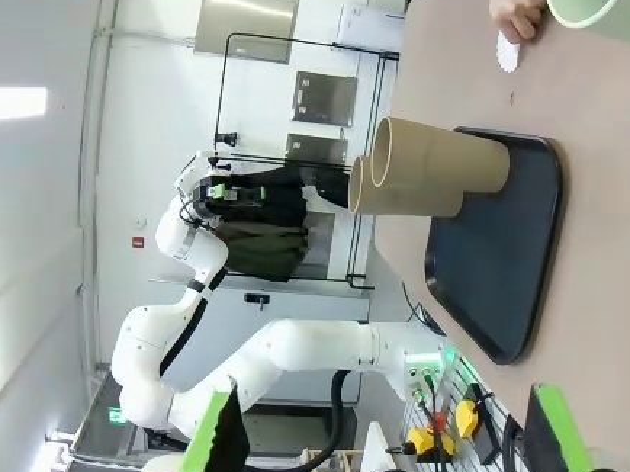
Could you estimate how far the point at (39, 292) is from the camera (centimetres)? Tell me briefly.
The depth of the point at (39, 292) is 324.7 cm.
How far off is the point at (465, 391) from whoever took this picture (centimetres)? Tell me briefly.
The camera sees the point at (465, 391) at a depth of 98.3 cm.
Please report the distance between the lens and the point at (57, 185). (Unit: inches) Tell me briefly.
The point at (57, 185) has a depth from the camera of 137.0 in.
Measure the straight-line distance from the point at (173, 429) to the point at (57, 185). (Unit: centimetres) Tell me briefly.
The 3D distance between the point at (173, 429) and the point at (57, 185) comes to 296.8 cm.
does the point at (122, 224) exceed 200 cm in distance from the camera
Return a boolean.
true
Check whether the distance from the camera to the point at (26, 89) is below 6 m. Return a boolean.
true
